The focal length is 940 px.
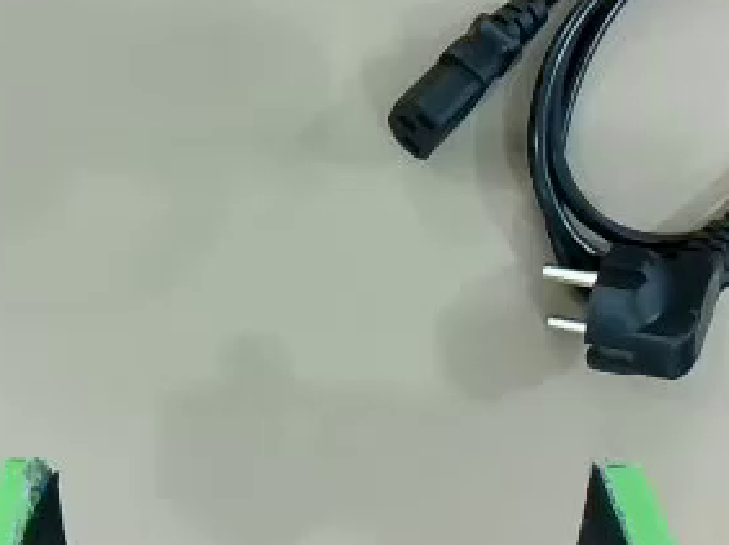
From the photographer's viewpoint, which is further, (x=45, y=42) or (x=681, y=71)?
(x=681, y=71)

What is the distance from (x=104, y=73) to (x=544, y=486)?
175mm

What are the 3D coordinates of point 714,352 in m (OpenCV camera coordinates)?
(0.114, 0.027, 0.289)

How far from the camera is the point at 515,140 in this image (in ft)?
0.911

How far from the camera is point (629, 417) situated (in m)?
0.280

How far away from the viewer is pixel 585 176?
28.2 centimetres

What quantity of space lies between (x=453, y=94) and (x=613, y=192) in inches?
2.51

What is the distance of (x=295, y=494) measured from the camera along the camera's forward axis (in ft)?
0.833

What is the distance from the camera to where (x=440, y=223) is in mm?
270

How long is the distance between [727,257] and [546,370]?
6.5cm

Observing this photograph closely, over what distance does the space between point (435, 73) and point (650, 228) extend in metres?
0.086

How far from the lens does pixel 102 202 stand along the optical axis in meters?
0.247

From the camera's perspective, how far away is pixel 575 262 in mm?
277

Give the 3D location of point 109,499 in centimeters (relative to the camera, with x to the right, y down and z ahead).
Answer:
(-6.8, 6.2, 24.2)

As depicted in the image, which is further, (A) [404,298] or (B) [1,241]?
(A) [404,298]

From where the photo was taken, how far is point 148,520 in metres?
0.244

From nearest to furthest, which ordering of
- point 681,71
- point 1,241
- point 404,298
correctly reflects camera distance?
point 1,241, point 404,298, point 681,71

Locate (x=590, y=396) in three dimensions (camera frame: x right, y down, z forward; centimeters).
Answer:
(6.9, 3.8, 27.8)

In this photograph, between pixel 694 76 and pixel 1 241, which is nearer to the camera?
pixel 1 241

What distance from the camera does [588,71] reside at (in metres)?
0.286

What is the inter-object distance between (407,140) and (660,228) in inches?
3.50

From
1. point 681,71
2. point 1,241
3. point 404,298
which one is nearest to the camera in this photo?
point 1,241

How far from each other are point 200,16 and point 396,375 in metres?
0.117
